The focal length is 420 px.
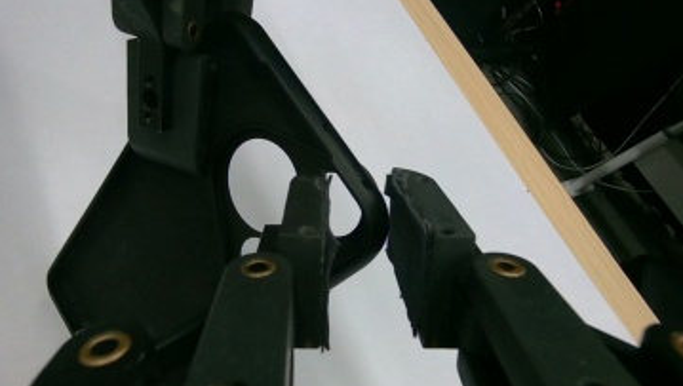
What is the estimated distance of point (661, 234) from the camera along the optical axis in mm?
1822

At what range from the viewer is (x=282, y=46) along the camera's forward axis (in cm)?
35.4

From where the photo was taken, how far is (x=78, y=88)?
0.817 feet

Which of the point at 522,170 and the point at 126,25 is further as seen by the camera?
the point at 522,170

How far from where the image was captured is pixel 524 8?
1.762 metres

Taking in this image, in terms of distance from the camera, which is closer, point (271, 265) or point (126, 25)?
point (271, 265)

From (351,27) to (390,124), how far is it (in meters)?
0.122

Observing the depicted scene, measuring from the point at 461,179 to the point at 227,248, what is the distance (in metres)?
0.289

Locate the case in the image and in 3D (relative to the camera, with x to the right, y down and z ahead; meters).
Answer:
[141, 227], at (-0.068, 0.012, 0.138)

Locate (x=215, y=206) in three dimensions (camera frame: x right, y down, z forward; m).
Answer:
(-0.035, 0.004, 0.114)

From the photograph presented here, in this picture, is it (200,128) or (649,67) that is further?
(649,67)

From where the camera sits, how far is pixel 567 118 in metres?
1.628

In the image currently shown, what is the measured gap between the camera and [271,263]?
6.9 centimetres

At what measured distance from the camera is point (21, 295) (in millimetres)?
187

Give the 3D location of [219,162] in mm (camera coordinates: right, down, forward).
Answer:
(-33, -8, 111)

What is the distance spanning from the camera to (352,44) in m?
0.401

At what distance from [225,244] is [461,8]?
5.446 ft

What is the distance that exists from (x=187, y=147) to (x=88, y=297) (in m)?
0.104
